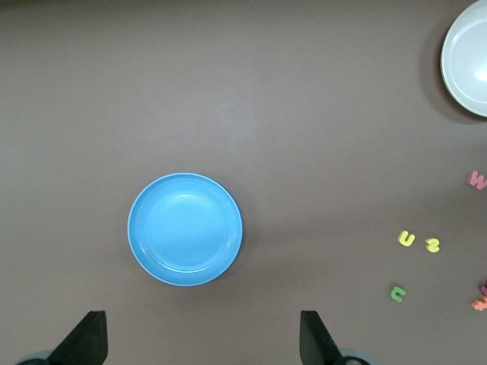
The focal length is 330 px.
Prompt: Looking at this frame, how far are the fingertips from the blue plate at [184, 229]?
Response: The separation between the fingertips and the blue plate at [184, 229] measures 42.3 cm.

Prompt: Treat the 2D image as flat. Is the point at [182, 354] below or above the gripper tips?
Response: In the 2D image, the point at [182, 354] is below the gripper tips.

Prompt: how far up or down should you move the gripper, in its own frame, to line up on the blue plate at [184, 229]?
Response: The up/down move of the end effector in its own frame that lines it up with the blue plate at [184, 229] is 3.9 cm down.

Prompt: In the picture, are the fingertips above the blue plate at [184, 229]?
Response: No.

